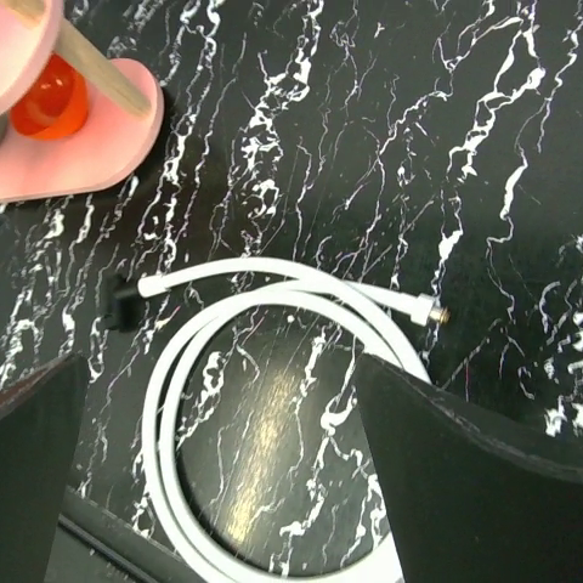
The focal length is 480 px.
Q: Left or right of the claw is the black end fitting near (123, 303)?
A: left
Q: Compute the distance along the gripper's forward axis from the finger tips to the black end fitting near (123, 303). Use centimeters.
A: 27.2
